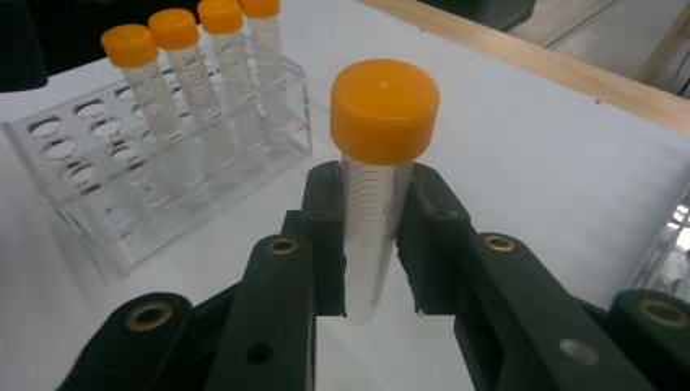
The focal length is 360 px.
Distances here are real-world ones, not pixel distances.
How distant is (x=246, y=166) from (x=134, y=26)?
109 millimetres

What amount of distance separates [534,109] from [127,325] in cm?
34.2

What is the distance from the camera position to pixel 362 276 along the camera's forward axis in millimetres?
101

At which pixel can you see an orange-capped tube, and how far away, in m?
(376,175), 0.069 m

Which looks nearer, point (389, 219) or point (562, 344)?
point (562, 344)

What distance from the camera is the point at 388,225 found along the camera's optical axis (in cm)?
8.5

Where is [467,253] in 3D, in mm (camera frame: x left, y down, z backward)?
(-26, 12, -75)

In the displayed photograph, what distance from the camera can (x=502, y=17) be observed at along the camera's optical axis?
1569 millimetres

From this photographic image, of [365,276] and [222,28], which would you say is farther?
[222,28]

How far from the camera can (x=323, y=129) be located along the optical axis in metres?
0.30

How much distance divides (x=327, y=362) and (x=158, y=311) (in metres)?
0.14

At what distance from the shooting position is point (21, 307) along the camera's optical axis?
201mm

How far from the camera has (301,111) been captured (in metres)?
0.25

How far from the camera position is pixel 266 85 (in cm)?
22.2

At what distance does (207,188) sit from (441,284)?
0.19 m

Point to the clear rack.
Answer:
[122, 188]

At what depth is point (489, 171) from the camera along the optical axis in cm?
26.5

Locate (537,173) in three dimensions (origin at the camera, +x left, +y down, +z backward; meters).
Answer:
(-0.145, -0.016, -0.264)

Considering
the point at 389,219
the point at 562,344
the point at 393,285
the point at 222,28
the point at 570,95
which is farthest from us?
the point at 570,95
